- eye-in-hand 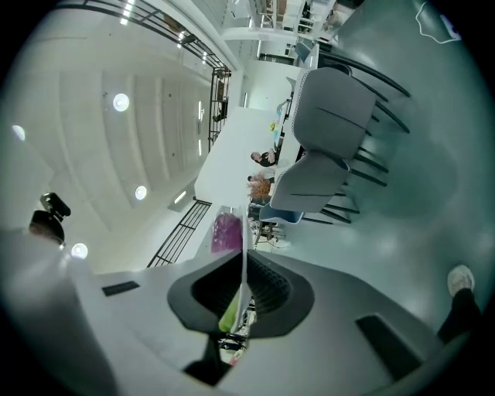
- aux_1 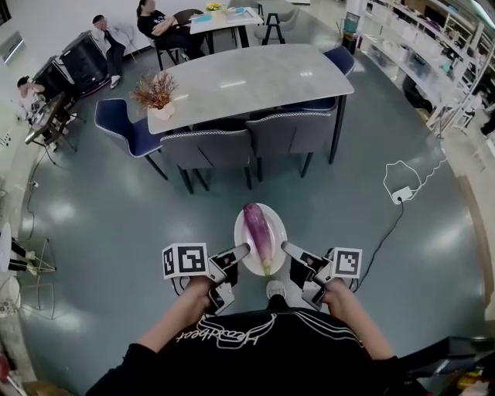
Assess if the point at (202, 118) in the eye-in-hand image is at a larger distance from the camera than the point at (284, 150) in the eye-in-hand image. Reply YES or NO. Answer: YES
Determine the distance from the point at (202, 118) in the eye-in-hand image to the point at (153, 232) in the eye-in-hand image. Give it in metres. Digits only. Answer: 7.33
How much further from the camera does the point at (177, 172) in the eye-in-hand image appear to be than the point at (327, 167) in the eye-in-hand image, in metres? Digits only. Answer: 6.59
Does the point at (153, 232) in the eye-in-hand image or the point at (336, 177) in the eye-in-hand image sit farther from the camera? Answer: point at (153, 232) in the eye-in-hand image
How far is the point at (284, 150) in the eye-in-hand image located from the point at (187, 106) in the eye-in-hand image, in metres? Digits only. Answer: 7.85
